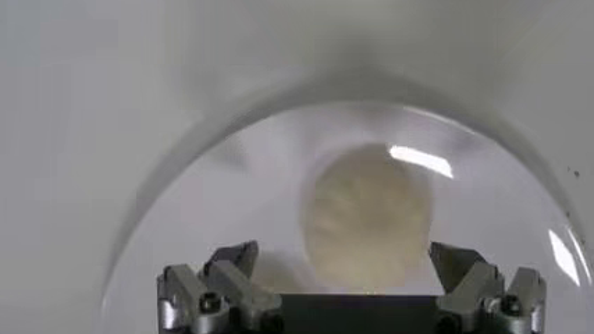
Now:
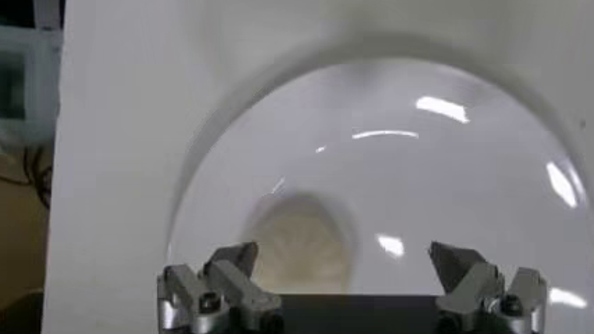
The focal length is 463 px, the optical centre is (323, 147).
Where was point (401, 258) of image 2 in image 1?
hidden
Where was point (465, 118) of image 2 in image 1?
[452, 168]
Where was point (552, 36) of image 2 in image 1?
[541, 81]
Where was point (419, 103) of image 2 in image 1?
[402, 151]
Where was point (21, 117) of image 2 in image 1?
out of view
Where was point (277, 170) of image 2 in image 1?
[242, 226]
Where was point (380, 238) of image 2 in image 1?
hidden
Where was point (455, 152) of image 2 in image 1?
[442, 205]
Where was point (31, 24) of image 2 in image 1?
out of view
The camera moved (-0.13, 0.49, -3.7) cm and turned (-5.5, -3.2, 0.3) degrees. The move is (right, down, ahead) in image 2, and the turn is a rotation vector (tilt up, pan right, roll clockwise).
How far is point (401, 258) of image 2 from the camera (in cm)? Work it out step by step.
Match in image 1: hidden, so can't triangulate
Estimated depth ≈ 34.3 cm
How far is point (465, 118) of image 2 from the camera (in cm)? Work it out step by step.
Match in image 1: (452, 168)
Lens distortion: small
Corrected for the turn = (452, 168) rotated by (5.5, 3.2, -0.3) degrees = (480, 123)
Parallax in x = 480 - 465 = 15 px
Pixels from centre = 480 - 323 = 157 px
Depth = (focal length × move right - pixels from centre × move ahead) / parallax = (463 × (-0.13) - 157 × (-3.7)) / 15 = (-60.19 - (-580.9)) / 15 = 520.71 / 15 = 34.7 cm
